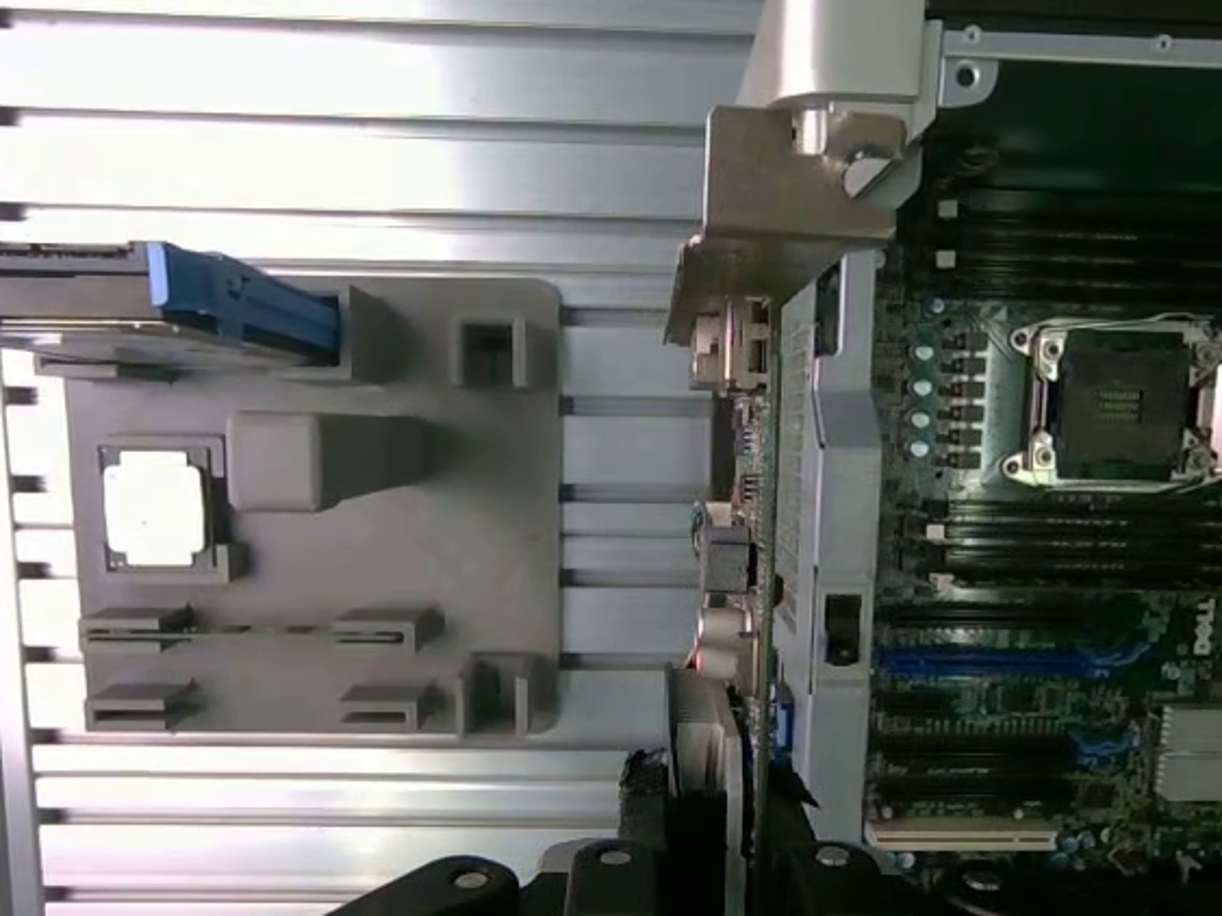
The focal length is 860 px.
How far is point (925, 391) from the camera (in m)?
0.368
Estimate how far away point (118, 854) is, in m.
0.411
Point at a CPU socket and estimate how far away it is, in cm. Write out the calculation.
Position in the image: (1121, 391)
Edge pixels: (1028, 403), (1210, 406)
Size in the image = √((1210 - 1028)² + (406 - 403)²) = 182 px
Real size ≈ 8.1 cm
Distance from the camera = focal length × real size / size in the image = 860 × 8.1 / 182 = 38.3 cm
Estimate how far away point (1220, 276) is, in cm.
36.9
